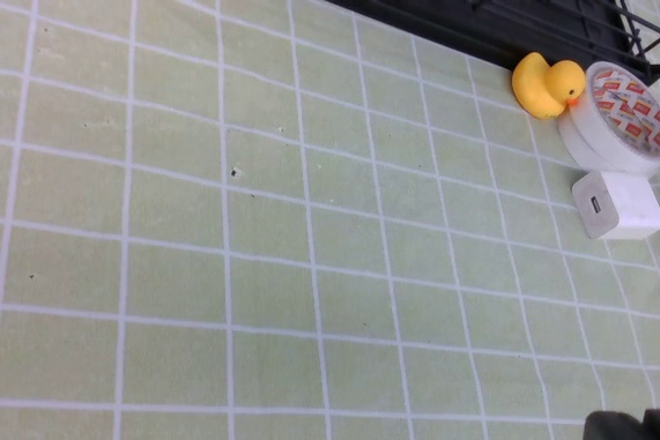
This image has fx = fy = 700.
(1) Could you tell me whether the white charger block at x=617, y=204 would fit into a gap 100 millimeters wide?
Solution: yes
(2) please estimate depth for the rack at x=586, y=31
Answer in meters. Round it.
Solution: Around 0.59 meters.
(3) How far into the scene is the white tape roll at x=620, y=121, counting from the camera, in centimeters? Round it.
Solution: It's roughly 57 centimeters from the lens.
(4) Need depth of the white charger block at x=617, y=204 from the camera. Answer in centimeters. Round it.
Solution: The white charger block at x=617, y=204 sits about 49 centimeters away.
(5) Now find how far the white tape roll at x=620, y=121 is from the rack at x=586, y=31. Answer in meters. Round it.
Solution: They're about 0.09 meters apart.
